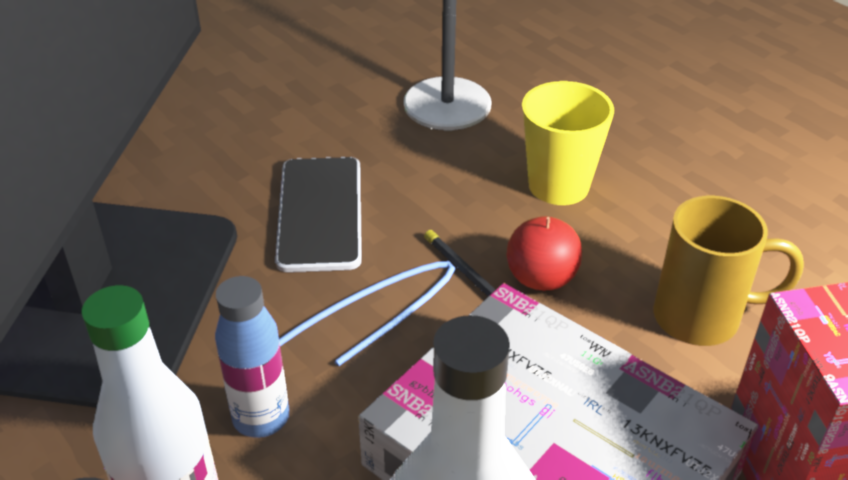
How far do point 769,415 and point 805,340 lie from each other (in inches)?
2.94

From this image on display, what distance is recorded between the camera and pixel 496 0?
120.2 cm

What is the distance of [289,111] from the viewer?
102.7cm

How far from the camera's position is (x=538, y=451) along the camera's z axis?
0.642 metres

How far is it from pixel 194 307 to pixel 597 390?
13.17 inches

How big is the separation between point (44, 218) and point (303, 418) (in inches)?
9.23

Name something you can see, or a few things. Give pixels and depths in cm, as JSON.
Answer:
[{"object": "box", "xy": [572, 408], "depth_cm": 66.8}, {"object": "cup", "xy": [560, 151], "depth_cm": 86.4}]

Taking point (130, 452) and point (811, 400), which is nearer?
point (130, 452)

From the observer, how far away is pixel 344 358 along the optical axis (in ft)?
2.528

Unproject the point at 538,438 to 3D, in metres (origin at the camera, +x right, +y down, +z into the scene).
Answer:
(0.075, 0.131, 0.649)

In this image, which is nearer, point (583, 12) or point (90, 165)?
point (90, 165)

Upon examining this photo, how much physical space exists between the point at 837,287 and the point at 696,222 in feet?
0.555

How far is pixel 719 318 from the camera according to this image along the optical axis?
765 millimetres

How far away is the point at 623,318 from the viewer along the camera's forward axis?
2.652ft

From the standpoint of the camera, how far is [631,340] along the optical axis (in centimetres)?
79.1

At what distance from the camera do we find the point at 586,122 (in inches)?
36.02

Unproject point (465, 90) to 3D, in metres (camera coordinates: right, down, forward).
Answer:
(0.044, -0.158, 1.042)

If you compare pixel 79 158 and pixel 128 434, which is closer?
pixel 128 434
